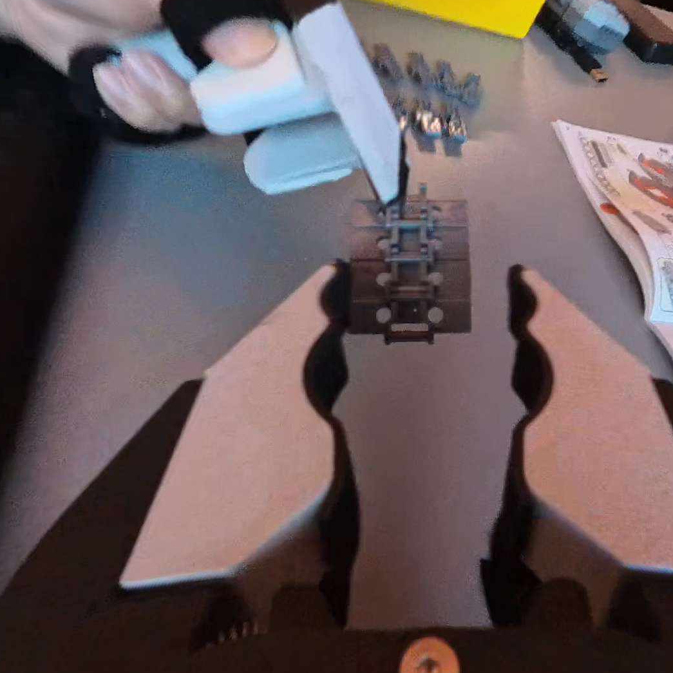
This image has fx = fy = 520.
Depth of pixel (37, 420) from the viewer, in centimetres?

18.9

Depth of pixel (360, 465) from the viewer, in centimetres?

19.3

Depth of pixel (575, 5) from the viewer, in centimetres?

41.4

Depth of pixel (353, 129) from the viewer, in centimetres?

16.3

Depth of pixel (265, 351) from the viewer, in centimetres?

10.4

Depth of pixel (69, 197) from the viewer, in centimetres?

22.9

